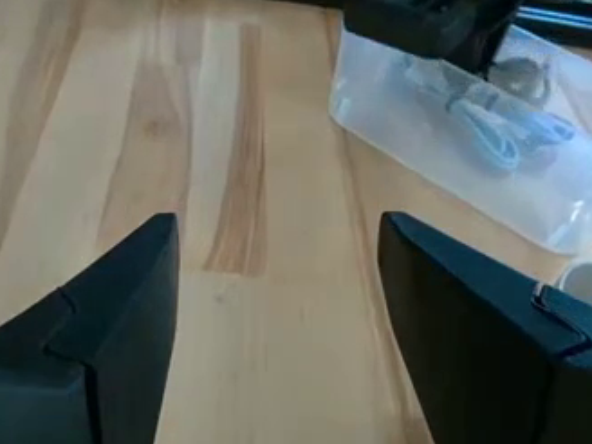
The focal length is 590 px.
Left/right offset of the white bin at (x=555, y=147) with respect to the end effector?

150 millimetres to the right

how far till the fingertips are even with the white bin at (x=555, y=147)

181 millimetres

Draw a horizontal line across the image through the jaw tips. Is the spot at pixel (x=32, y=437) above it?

no

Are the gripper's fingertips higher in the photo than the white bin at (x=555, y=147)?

no

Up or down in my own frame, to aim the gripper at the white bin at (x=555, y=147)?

down

